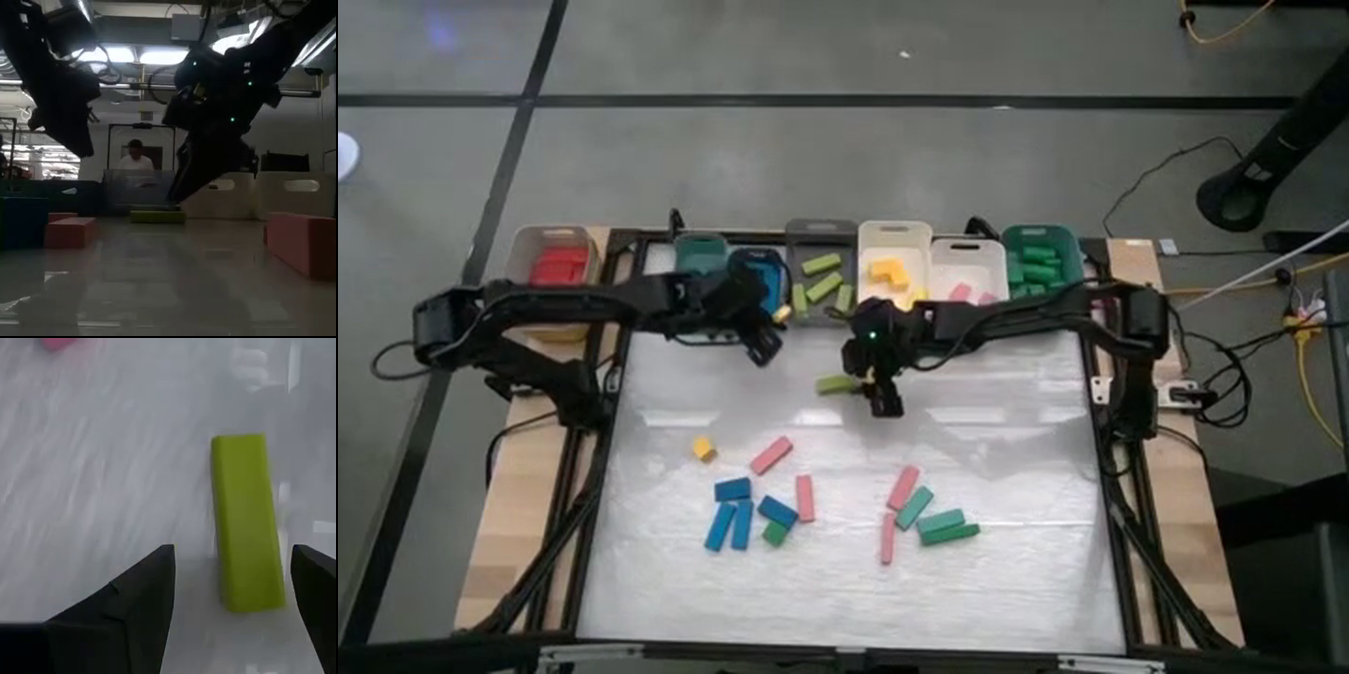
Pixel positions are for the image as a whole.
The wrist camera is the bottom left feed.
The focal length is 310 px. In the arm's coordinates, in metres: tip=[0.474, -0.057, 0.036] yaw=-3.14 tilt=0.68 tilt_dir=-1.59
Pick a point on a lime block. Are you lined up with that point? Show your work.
Lime block: at (248, 518)
Going straight down, the gripper lands at: (224, 571)
Offset right in the image ≈ 0.011 m
Offset up in the image ≈ 0.022 m
Image right, in the arm's axes = (cos(yaw), sin(yaw)) = (cos(-3.14), sin(-3.14)) = (-1.000, -0.002)
Image up, in the arm's axes = (-sin(yaw), cos(yaw)) = (0.002, -1.000)
Move = offset right × image right + offset up × image up = 0.011 × (-1.000, -0.002) + 0.022 × (0.002, -1.000) = (-0.011, -0.022) m
New position = tip + move = (0.474, -0.057) + (-0.011, -0.022) = (0.463, -0.079) m
Length of the move = √((-0.011)² + (-0.022)²) = 0.025 m
Lined up (within 0.02 m)? 0.025 ≥ 0.02, so no
